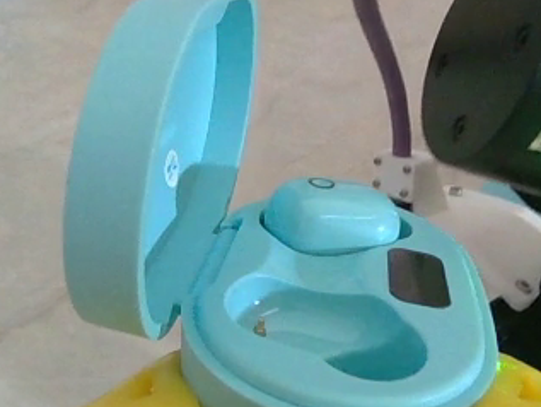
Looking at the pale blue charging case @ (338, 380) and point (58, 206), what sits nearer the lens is the pale blue charging case @ (338, 380).
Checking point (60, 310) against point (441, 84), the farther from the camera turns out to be point (60, 310).
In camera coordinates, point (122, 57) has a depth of 8.1 cm.
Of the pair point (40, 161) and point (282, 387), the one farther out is point (40, 161).
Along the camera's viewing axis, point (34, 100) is 50.1 cm out.
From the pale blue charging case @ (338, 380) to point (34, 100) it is 47.2 cm.
